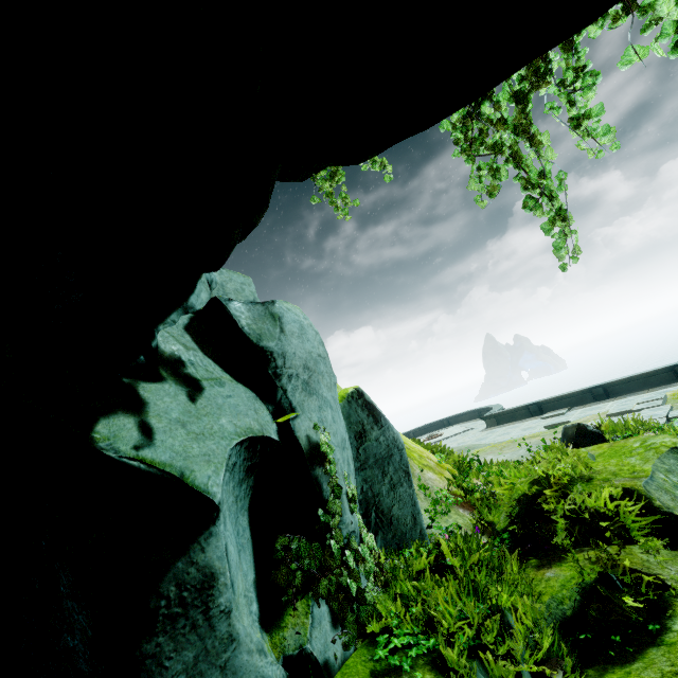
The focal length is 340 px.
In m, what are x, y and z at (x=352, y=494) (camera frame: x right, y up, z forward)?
(0.17, -2.01, 4.40)

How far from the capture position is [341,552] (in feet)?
12.5

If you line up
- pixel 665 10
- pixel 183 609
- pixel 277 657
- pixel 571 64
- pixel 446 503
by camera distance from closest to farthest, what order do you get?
pixel 183 609 → pixel 277 657 → pixel 665 10 → pixel 571 64 → pixel 446 503

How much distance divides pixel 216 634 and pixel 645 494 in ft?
16.9

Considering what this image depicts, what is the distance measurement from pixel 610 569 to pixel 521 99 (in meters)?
5.55

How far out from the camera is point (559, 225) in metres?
4.22

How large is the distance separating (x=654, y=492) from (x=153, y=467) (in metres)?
5.82

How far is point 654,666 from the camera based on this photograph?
280 centimetres

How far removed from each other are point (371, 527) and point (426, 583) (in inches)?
47.8

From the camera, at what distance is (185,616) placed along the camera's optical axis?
8.45 feet

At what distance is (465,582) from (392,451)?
2309mm

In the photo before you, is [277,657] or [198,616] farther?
[277,657]

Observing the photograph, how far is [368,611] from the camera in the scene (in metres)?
3.67

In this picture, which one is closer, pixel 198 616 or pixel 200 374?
pixel 198 616

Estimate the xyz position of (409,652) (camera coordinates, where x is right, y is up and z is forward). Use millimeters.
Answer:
(624, -2772, 3002)

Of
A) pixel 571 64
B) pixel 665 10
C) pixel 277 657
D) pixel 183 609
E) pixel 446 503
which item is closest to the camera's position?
pixel 183 609

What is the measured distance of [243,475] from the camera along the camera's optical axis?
360 centimetres

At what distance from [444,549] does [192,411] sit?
3.53 metres

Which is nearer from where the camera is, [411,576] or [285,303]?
[411,576]

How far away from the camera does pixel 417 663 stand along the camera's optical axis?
299 centimetres

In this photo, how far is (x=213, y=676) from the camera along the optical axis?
2561mm

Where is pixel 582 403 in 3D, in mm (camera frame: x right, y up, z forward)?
(14321, -3775, 19969)

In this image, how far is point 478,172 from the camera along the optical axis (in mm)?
4777
